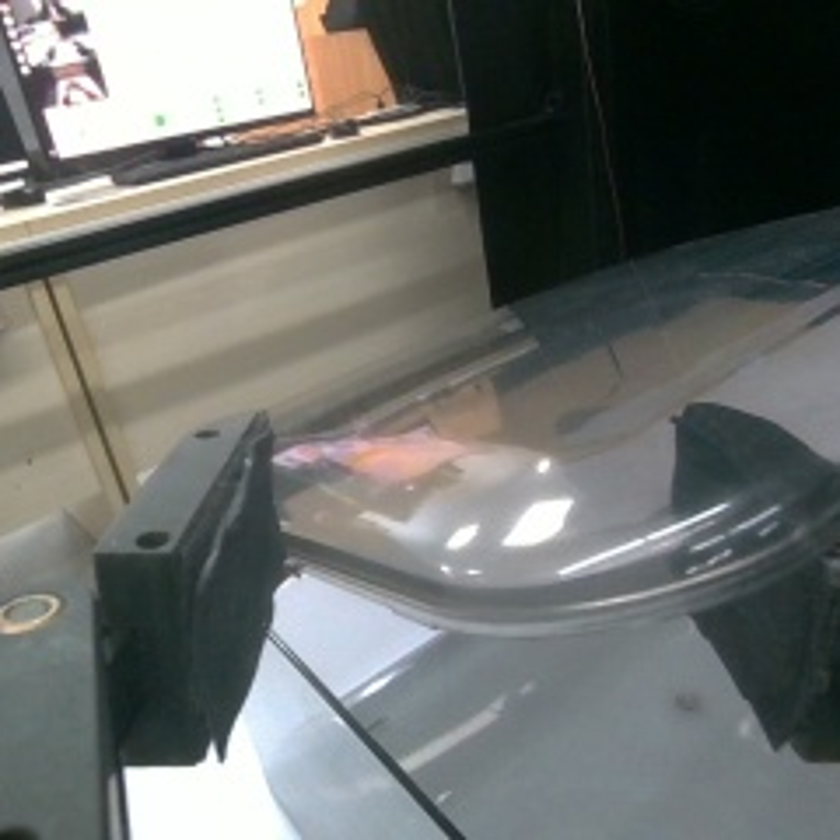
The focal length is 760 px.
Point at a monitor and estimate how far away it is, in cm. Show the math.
Location: (138, 78)
Opposite edges: (5, 89), (309, 89)
Size in the image = 309 - 5 = 304 px
Actual size: about 62.9 cm
Depth = focal length * actual size / size in the image = 760 * 62.9 / 304 = 157.2 cm
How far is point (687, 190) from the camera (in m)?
1.371
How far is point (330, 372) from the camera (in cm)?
164.7
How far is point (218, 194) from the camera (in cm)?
102.7
